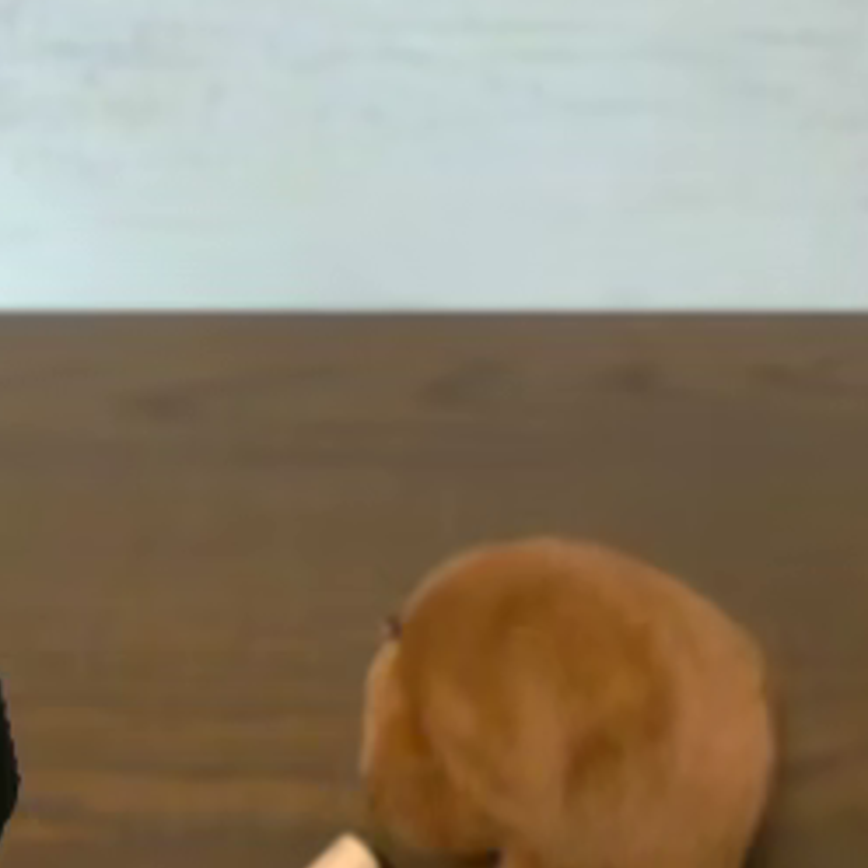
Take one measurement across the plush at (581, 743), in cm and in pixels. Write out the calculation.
True size ≈ 10.8 cm
Opposite edges: (362, 743), (775, 743)
Size in the image = 775 - 362 = 413 px
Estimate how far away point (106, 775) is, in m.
0.332
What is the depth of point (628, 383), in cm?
55.8
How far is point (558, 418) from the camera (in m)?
0.525
